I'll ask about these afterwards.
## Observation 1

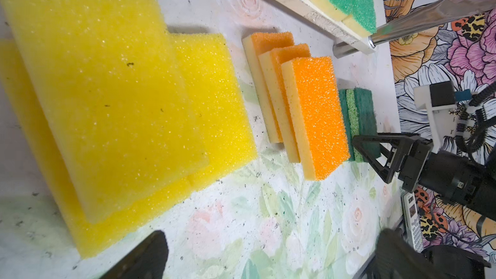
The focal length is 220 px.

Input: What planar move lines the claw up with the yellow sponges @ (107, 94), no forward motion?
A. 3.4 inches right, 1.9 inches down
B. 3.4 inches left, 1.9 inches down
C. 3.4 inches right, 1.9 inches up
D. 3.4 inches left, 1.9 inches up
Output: D
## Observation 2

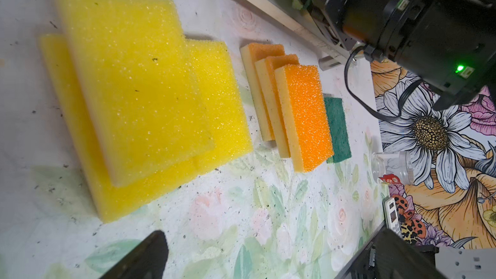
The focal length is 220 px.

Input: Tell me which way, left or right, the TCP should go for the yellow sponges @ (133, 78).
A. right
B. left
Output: B
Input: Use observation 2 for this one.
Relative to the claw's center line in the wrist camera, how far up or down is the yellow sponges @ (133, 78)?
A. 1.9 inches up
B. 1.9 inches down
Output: A
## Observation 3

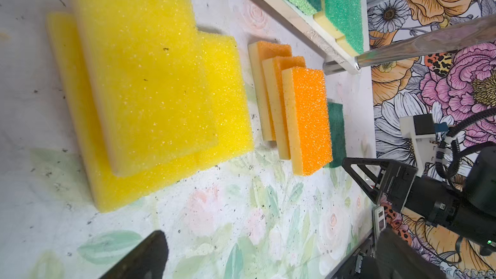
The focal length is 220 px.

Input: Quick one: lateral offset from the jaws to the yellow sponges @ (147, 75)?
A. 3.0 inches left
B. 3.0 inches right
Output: A
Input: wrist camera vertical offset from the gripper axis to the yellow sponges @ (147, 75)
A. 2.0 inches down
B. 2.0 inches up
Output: B
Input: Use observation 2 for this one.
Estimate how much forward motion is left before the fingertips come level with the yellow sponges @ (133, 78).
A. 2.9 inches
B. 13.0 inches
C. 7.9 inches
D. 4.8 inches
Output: A
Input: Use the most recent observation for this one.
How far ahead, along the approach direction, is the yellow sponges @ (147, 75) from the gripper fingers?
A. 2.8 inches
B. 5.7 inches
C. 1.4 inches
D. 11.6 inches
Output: A
